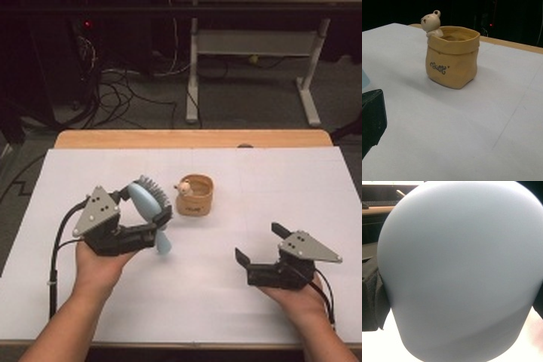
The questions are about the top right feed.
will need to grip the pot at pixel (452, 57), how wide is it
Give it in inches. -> Approximately 3.0 inches
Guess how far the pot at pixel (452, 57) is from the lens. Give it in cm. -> Approximately 22.5 centimeters
